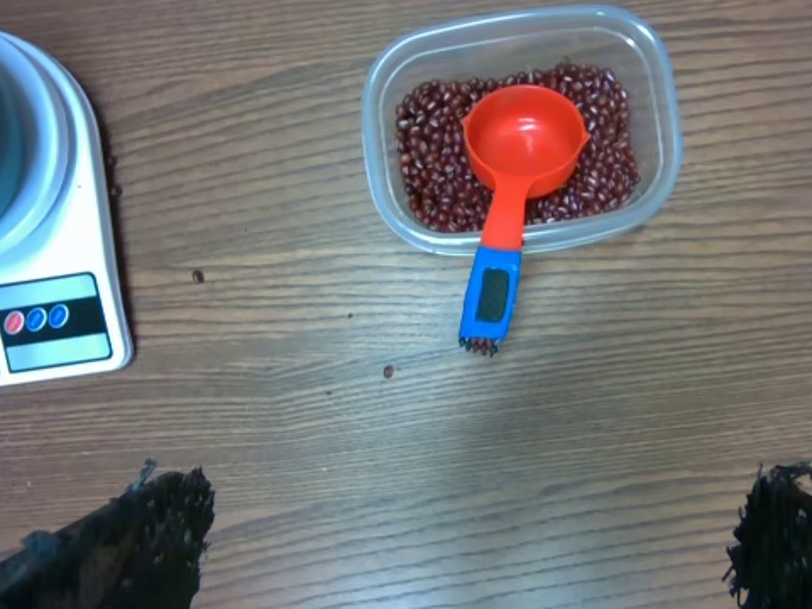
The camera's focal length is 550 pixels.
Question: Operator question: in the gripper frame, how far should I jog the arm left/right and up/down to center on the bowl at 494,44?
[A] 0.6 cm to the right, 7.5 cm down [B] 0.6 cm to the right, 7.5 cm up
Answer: B

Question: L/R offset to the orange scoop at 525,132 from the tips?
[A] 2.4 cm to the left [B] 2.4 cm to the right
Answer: B

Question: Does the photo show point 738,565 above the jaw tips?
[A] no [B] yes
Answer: A

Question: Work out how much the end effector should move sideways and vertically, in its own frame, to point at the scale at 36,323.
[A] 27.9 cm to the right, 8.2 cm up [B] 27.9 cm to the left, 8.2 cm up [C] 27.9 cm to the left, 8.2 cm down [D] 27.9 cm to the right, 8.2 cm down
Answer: C

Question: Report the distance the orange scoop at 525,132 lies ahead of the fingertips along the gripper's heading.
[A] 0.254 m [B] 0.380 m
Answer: A

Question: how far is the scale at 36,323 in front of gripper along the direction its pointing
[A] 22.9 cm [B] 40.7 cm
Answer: A

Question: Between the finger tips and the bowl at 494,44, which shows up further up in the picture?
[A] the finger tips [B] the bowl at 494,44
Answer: B

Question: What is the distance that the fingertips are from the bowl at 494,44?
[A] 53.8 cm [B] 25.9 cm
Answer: B

